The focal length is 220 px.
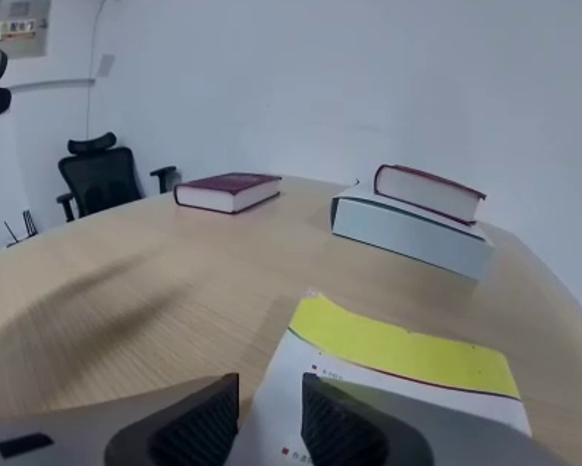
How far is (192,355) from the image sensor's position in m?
0.126

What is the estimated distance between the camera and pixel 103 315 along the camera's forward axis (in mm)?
142

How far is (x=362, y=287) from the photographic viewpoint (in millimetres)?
226

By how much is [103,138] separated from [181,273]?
1701mm

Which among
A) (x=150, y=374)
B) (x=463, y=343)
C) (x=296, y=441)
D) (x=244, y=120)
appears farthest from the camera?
(x=244, y=120)

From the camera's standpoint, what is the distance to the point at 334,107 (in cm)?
75.7

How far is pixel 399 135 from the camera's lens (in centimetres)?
69.9

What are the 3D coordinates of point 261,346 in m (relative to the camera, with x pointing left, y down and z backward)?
(0.020, 0.080, -0.142)

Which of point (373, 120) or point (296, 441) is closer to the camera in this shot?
point (296, 441)

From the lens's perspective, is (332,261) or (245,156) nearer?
(332,261)

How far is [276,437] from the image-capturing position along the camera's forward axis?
0.265 ft

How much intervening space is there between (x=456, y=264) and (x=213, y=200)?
1.371 ft

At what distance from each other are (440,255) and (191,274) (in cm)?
32.8

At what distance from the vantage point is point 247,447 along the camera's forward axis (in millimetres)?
78

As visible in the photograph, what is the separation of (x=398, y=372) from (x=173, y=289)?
0.199 metres

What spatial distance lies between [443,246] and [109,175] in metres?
1.740

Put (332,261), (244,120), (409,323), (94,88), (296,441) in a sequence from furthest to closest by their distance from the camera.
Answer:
(94,88)
(244,120)
(332,261)
(409,323)
(296,441)

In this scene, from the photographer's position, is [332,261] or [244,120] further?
[244,120]

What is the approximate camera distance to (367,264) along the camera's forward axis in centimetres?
27.5

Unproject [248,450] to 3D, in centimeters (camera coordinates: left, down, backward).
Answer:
(1.9, 10.5, -7.6)

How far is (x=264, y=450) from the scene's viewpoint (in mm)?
73

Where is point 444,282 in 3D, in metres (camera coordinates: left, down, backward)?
(-0.201, 0.058, -0.255)

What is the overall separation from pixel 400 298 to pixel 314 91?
807mm
